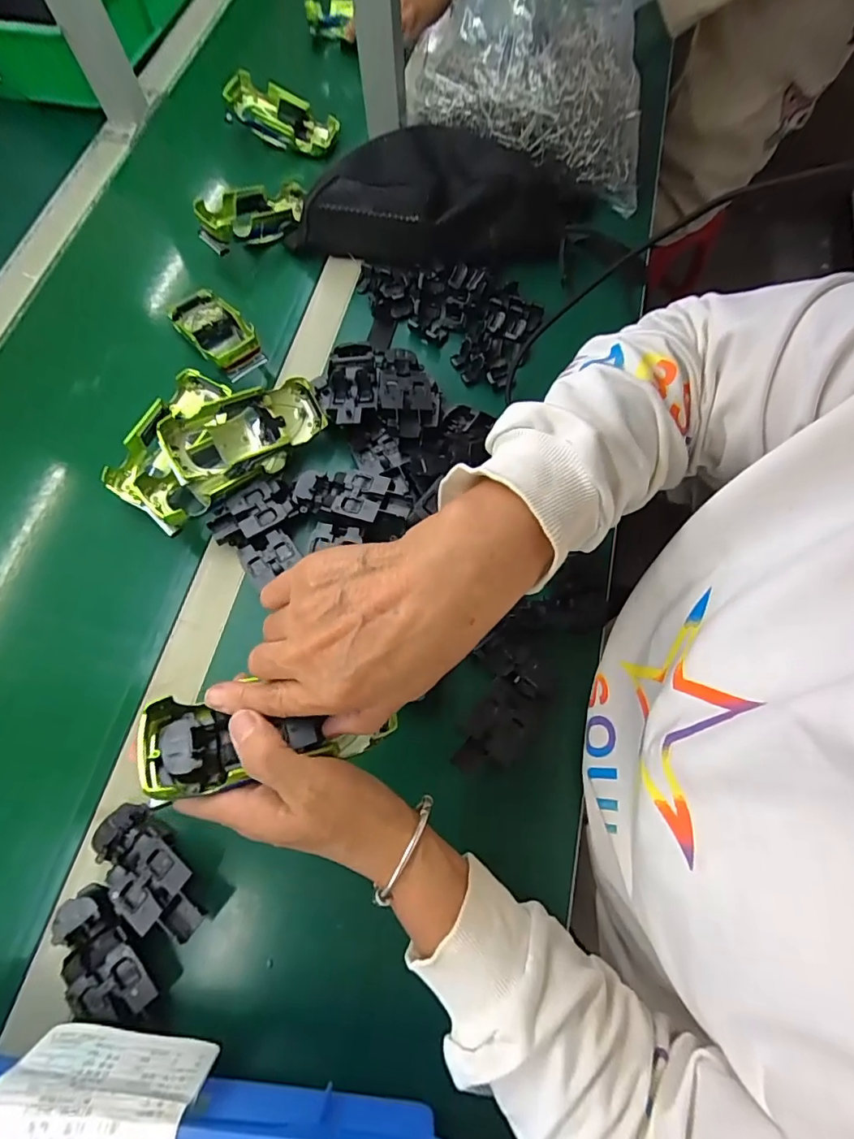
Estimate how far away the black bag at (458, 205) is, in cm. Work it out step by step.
Edge pixels: (306, 197), (593, 197)
Real size ≈ 30.4 cm
Size in pixels = 593 - 306 = 287 px
Focal length ≈ 500 px
Distance from the camera = focal length · real size / size in pixels = 500 · 30.4 / 287 = 53.0 cm
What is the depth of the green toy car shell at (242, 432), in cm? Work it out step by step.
Edge pixels: (167, 459), (318, 402)
Real size ≈ 13.9 cm
Size in pixels = √((318 - 167)² + (459 - 402)²) = 161 px
Distance from the camera = focal length · real size / size in pixels = 500 · 13.9 / 161 = 43.2 cm
